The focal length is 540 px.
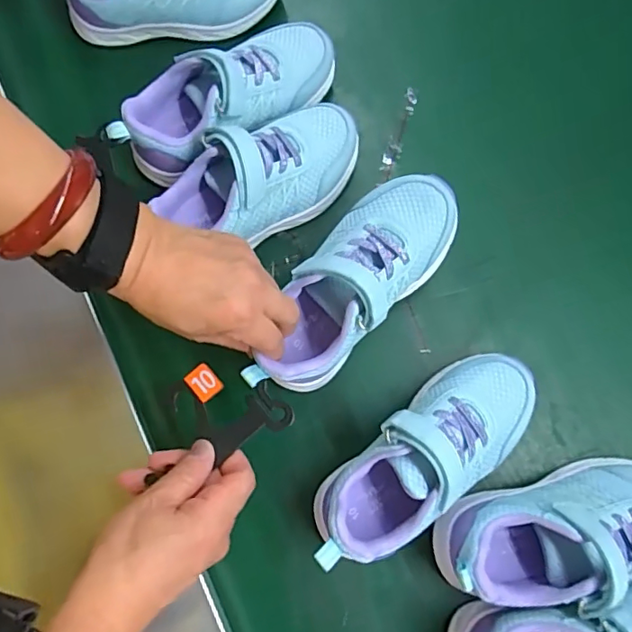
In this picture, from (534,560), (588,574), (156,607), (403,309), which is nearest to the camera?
(156,607)

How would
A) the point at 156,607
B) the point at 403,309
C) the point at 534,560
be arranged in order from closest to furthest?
the point at 156,607
the point at 534,560
the point at 403,309

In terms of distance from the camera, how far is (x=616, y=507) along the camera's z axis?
0.36 m

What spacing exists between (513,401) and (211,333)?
21.7cm

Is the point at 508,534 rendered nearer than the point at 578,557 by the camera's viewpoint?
No

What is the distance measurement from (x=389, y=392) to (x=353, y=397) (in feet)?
0.09

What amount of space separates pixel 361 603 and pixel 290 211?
301mm

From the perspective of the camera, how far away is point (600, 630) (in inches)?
12.87

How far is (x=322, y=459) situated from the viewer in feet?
1.35

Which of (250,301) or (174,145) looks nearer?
(250,301)

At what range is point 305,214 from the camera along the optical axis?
443mm

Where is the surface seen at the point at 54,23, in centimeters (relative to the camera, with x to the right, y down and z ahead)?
(-24.7, -27.6, 50.5)

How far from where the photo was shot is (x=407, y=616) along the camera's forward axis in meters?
0.39

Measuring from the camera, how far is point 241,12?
1.554ft

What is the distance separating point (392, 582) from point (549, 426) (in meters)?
0.17

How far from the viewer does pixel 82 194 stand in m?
0.27

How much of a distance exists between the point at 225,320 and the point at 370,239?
12.4 centimetres

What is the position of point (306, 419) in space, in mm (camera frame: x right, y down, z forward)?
(-7, 82, 422)

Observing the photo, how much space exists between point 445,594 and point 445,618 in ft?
0.06

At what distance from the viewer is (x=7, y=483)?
17.32 inches

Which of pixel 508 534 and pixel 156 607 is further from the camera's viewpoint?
pixel 508 534

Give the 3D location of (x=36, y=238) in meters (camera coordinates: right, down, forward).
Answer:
(-0.141, -0.039, 0.270)

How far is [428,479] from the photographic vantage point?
0.34 m
